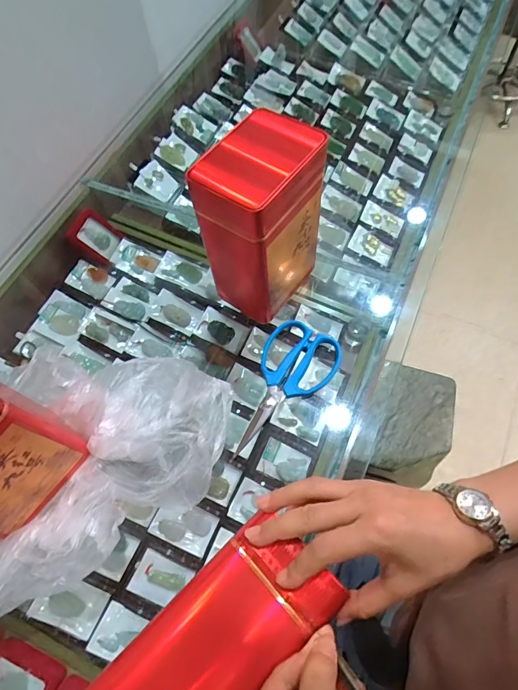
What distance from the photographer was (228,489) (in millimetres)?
560

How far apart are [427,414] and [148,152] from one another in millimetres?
885

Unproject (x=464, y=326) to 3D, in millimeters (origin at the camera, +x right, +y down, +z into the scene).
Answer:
(789, -70, 1537)

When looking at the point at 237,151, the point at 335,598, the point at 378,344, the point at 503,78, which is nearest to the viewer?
the point at 335,598

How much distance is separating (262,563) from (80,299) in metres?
0.531

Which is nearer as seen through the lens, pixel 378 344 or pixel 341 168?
pixel 378 344

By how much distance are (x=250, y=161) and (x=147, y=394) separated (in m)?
0.291

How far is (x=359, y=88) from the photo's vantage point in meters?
0.867

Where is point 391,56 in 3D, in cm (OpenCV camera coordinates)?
(30.3, -65.8, 91.2)

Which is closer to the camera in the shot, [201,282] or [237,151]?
[237,151]

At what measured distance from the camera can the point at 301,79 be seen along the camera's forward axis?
857 mm

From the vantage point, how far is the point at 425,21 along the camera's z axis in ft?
3.135

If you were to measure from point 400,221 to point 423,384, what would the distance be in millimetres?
479

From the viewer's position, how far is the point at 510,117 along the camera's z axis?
6.917 ft

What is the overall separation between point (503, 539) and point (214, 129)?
824 millimetres

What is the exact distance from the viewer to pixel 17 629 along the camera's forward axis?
486 mm

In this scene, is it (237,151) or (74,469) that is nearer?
(237,151)

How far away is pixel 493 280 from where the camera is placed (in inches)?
65.92

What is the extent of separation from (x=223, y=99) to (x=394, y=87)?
1.272 feet

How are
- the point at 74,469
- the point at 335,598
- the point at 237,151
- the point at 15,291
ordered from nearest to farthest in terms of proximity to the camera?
the point at 335,598 < the point at 237,151 < the point at 74,469 < the point at 15,291

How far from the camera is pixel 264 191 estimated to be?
1.278ft

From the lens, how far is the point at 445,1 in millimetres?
987

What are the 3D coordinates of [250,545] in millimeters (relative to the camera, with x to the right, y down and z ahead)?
(-7, 154, 306)
